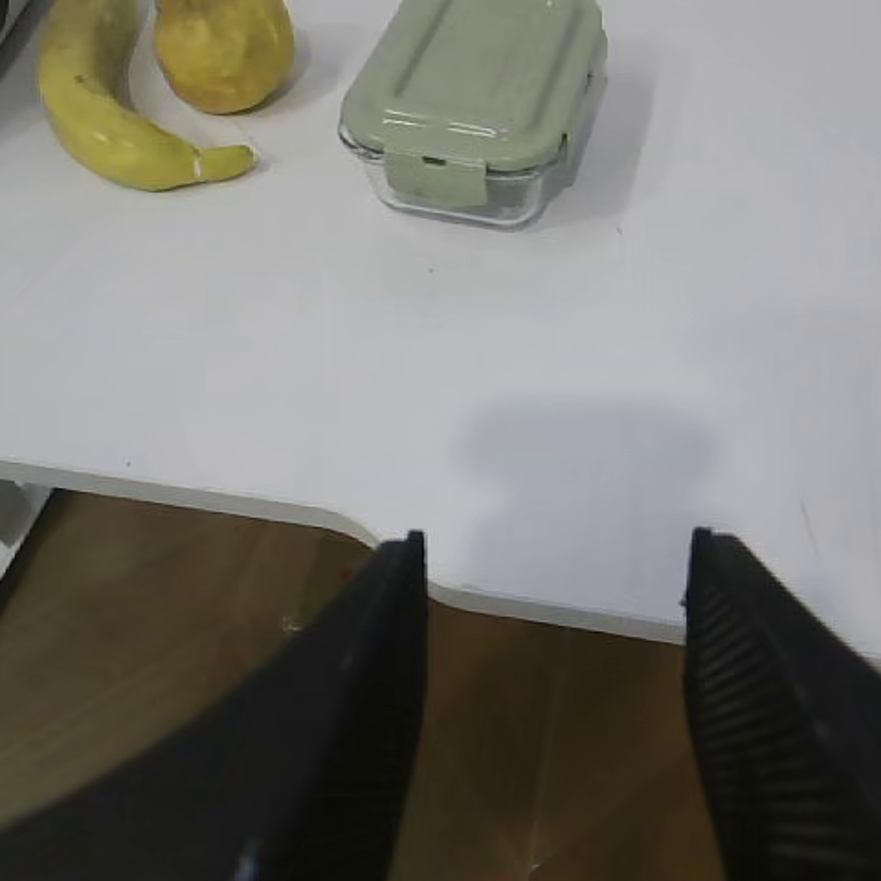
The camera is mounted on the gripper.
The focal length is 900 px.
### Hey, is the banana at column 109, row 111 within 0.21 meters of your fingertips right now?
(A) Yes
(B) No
B

